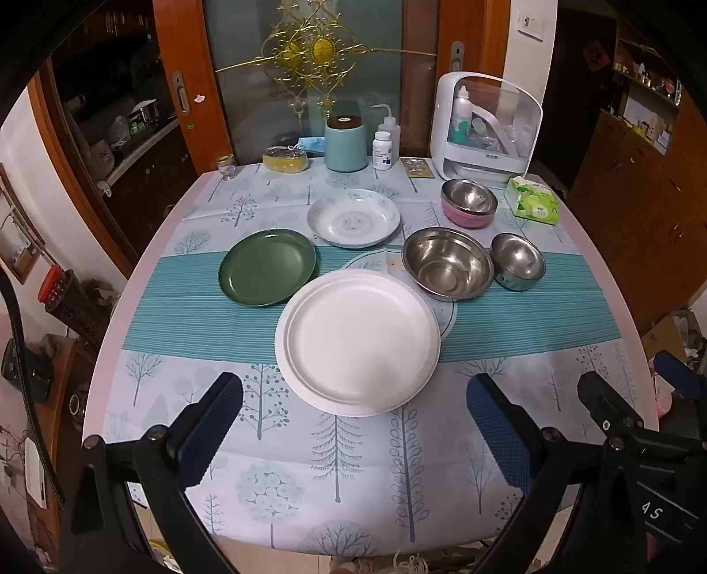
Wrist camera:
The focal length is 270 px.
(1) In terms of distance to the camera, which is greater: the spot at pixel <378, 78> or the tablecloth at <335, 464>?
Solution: the spot at pixel <378, 78>
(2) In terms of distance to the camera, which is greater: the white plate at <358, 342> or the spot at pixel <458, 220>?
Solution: the spot at pixel <458, 220>
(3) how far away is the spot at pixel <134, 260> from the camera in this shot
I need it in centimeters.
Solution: roughly 108.7 centimeters
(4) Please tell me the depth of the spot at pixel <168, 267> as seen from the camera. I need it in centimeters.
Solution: roughly 47.9 centimeters
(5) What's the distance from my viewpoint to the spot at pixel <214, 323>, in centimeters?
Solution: roughly 40.0 centimeters
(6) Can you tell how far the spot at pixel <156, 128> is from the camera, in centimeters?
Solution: roughly 122.6 centimeters
